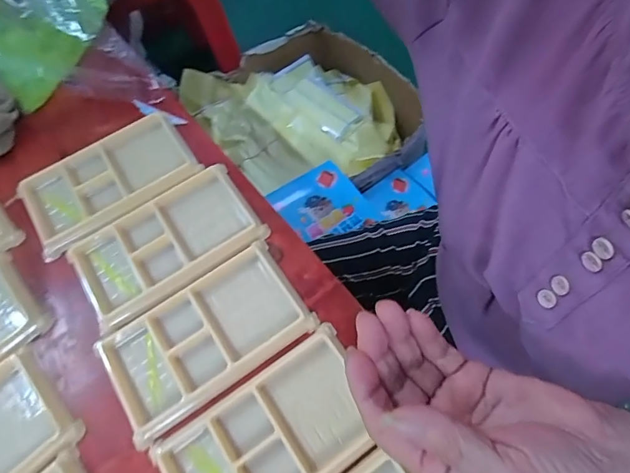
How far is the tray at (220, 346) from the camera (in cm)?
29.7
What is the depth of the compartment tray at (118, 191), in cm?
35.6
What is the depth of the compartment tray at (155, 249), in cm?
33.0
